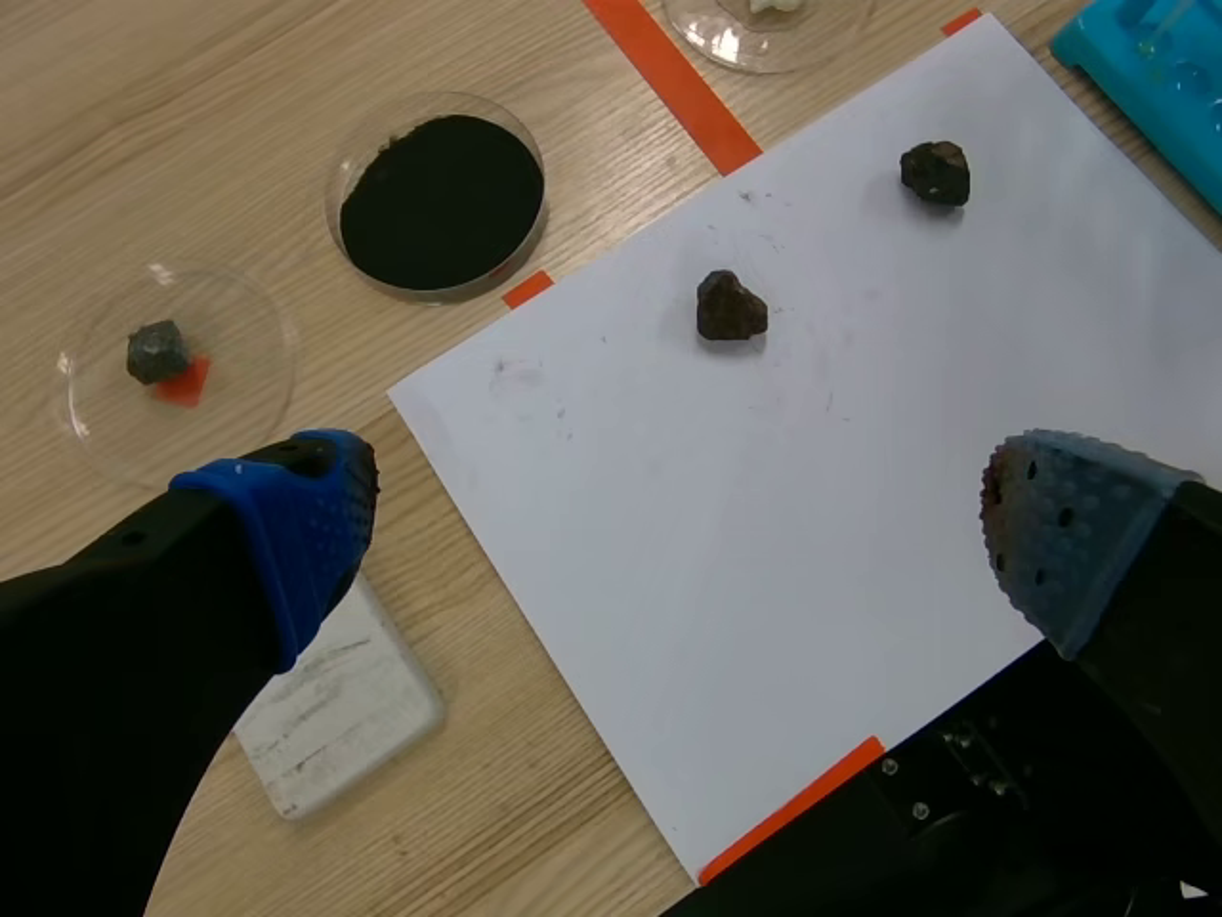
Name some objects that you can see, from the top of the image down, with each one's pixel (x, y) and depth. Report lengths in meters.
dark brown rock: [938, 172], 0.282 m
black powder: [445, 203], 0.305 m
dark brown rock: [726, 310], 0.274 m
dark brown rock: [157, 352], 0.274 m
petri dish: [233, 400], 0.292 m
white paper sheet: [724, 470], 0.278 m

